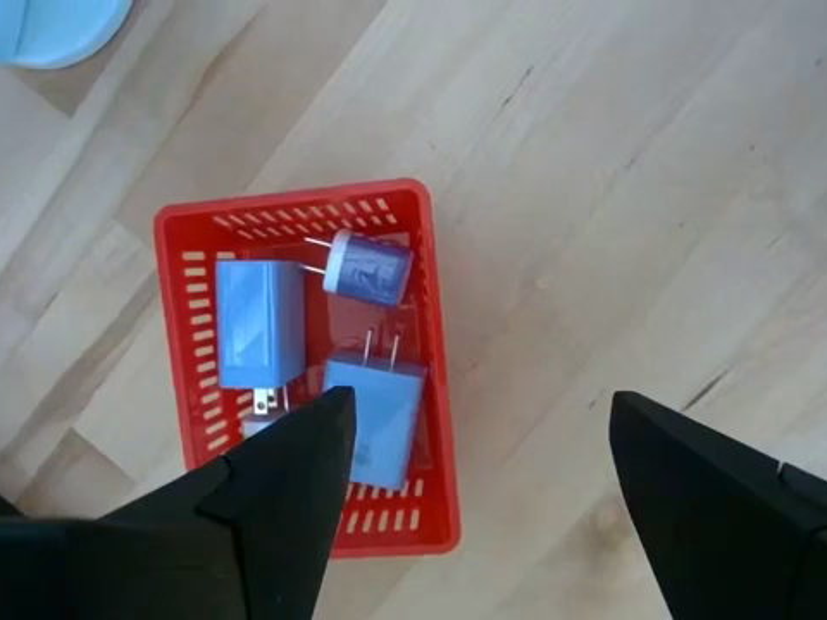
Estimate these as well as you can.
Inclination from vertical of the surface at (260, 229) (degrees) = 14
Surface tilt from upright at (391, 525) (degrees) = 10
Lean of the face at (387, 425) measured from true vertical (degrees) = 88
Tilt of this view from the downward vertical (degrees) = 8
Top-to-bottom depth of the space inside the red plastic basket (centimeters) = 5.6
